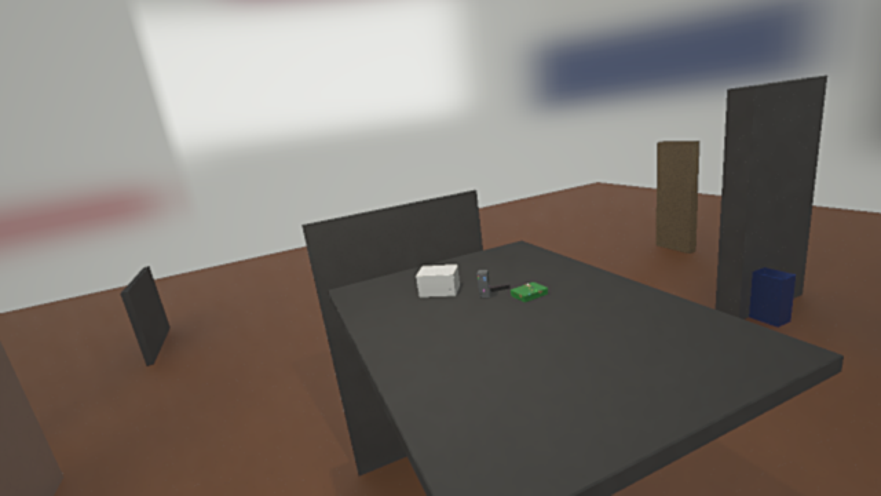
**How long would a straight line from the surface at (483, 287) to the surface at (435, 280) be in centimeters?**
11.6 cm.

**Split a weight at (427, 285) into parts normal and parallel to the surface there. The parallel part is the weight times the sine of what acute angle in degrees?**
90°.

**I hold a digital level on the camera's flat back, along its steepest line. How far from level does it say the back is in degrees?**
74°.

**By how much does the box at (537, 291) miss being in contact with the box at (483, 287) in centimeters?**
4.8 cm.

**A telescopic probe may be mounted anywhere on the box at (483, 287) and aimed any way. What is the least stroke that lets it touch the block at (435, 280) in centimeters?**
6.1 cm.

